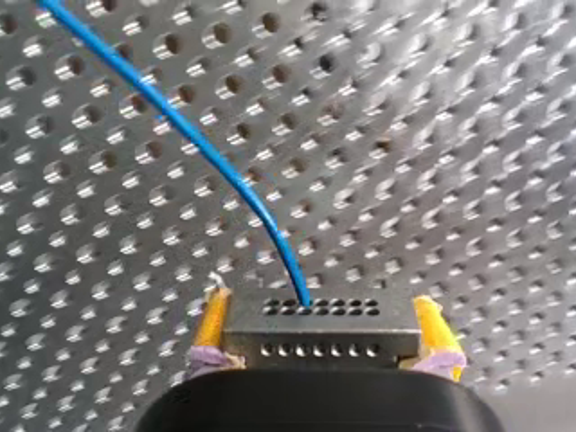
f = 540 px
Which is farther from the spot the photo was taken from, pixel (31,80) or pixel (512,281)? Reply in plain English.
=> Pixel (512,281) is further.
From this vantage point, how far off is pixel (269,249)? Reply in plain English.
=> Close to 0.246 m.
0.2 m — is pixel (89,225) closer than that to the camera? True or false?
=> false
Estimate how far from the lens pixel (179,155) is. Reply in plain English.
=> Around 0.225 m.
Pixel (81,233) — depth? Reply in plain English.
=> It's about 0.237 m away.
What depth does the camera see pixel (387,152) at? Reply in plain English.
=> That's 0.227 m.
